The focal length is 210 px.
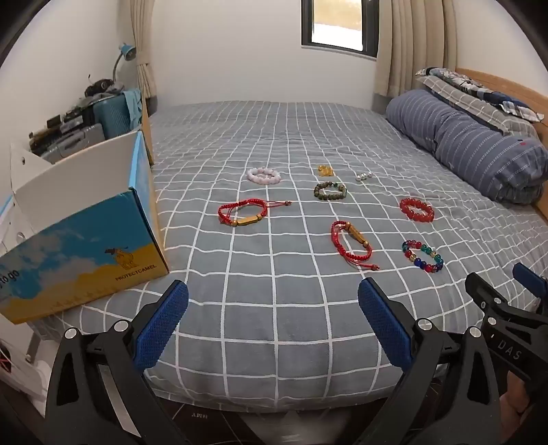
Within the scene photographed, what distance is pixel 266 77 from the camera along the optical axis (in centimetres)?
105.2

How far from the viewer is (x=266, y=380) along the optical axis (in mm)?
149

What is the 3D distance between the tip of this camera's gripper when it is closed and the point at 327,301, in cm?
9.1

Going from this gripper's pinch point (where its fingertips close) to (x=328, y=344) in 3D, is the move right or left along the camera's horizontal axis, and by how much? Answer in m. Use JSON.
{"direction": "right", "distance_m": 0.050}

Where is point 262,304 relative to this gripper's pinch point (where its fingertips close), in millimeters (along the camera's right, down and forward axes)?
(-9, 41, 61)

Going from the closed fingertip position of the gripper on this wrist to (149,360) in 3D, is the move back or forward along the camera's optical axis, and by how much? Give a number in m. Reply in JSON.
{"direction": "back", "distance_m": 0.073}

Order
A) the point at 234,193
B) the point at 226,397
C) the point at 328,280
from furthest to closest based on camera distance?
1. the point at 234,193
2. the point at 328,280
3. the point at 226,397

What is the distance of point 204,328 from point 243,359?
0.05 meters

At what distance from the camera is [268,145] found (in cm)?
60.7

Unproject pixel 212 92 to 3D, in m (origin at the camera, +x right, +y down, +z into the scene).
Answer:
(-0.381, -0.838, 1.108)

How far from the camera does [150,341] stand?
63 millimetres

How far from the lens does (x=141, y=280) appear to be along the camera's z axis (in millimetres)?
203

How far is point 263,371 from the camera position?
153 millimetres

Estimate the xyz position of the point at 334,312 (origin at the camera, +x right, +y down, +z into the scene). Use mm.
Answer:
(59, 82, 182)

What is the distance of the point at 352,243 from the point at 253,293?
5.63 inches

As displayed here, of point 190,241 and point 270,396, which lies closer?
point 270,396

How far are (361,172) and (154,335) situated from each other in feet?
1.60

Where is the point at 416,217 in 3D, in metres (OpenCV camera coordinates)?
(0.257, -0.013, 0.314)

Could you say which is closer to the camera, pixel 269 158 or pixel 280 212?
pixel 280 212

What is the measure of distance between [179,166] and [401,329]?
1.676ft

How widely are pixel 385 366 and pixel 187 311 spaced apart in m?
0.20

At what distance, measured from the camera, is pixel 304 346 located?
6.41 inches

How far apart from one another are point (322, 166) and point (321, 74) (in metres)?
0.99

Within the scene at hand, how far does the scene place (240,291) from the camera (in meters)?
0.20

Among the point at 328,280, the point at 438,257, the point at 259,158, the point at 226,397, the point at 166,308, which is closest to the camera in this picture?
the point at 166,308

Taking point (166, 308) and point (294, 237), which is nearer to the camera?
point (166, 308)

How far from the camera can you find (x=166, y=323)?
0.256 feet
